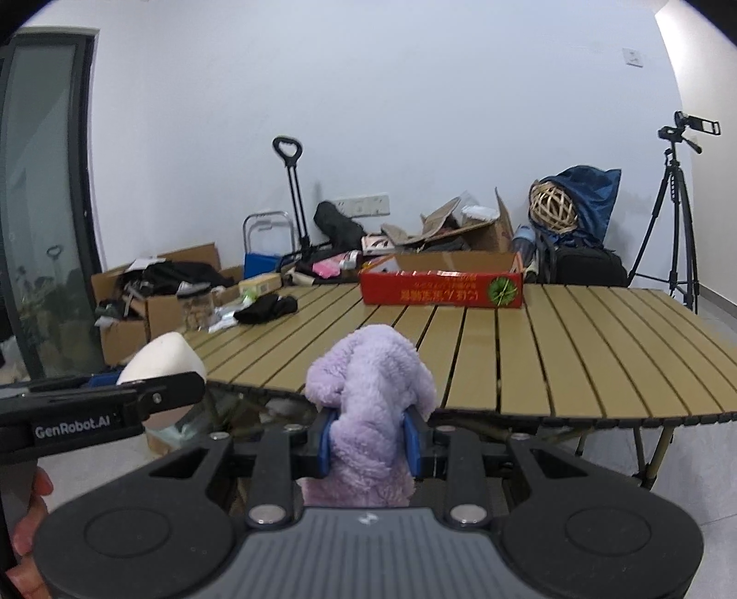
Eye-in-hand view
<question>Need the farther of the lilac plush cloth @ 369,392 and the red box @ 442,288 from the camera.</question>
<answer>the red box</answer>
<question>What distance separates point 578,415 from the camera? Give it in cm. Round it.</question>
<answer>30 cm</answer>
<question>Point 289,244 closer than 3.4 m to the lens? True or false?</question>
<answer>true</answer>
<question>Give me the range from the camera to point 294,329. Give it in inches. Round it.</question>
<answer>26 in</answer>
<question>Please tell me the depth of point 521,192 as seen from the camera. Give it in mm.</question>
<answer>1203 mm</answer>
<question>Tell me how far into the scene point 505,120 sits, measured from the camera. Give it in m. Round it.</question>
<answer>1.11 m</answer>
